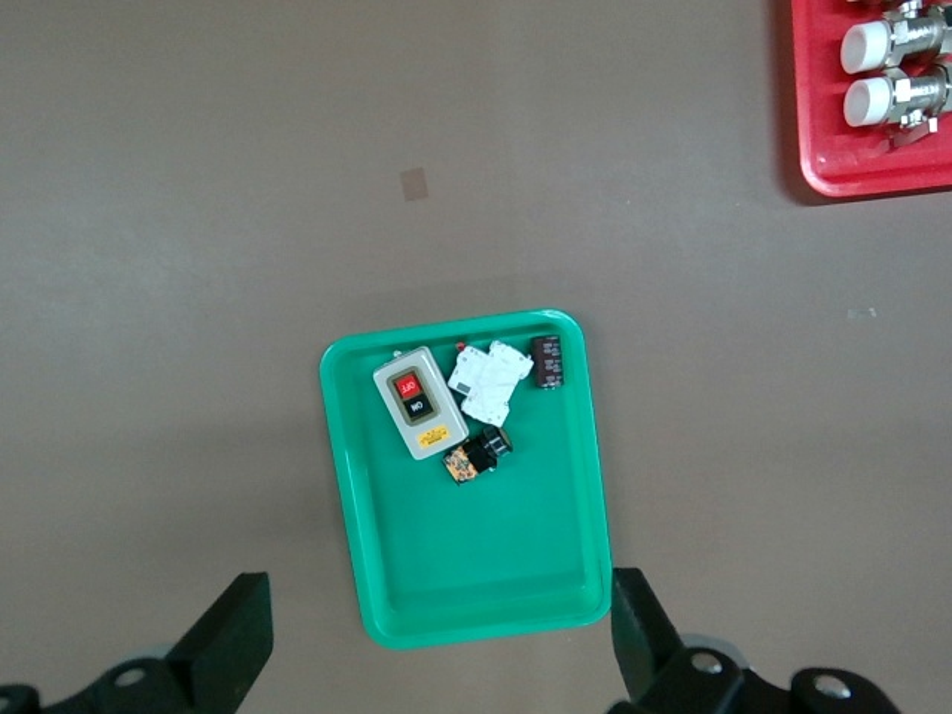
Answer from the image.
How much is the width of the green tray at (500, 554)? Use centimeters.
26.2 centimeters.
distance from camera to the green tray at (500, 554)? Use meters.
0.615 meters.
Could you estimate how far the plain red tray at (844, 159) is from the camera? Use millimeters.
561 millimeters.
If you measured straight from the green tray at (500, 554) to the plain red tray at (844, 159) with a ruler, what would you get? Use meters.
0.527 meters.
